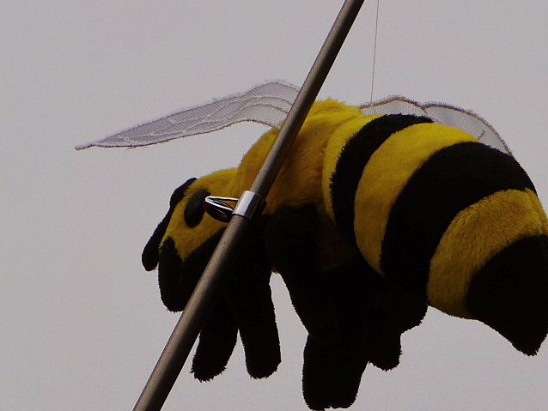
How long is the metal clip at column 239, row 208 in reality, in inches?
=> My estimate is 2.2 in.
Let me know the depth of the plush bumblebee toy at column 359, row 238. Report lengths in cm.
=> The depth is 139.7 cm.
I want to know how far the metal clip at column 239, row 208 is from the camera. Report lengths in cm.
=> Around 145.6 cm.
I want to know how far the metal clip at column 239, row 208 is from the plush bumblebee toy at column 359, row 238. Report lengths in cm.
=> My estimate is 12.7 cm.
